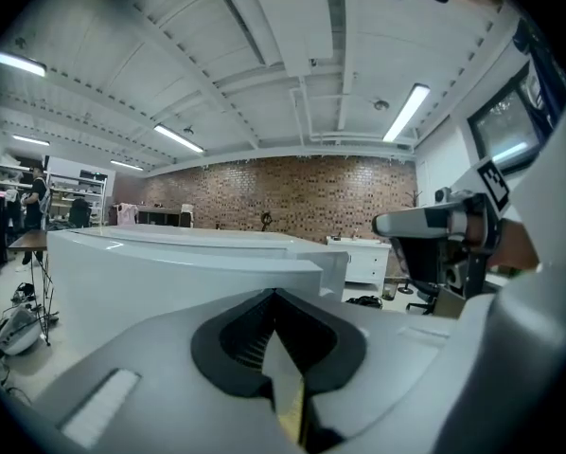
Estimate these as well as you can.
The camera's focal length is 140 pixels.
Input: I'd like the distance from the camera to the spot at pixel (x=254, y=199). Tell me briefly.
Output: 10.3 ft, roughly.
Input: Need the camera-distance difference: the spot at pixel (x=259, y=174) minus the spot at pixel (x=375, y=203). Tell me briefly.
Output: Around 1.8 ft deeper.
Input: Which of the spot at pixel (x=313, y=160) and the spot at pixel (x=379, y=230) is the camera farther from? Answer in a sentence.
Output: The spot at pixel (x=313, y=160) is deeper.
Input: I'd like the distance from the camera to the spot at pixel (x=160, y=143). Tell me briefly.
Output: 9.0 ft or so.
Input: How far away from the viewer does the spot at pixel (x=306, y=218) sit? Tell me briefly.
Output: 9.5 ft, roughly.
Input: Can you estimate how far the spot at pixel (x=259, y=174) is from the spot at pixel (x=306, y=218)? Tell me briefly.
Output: About 4.7 ft.
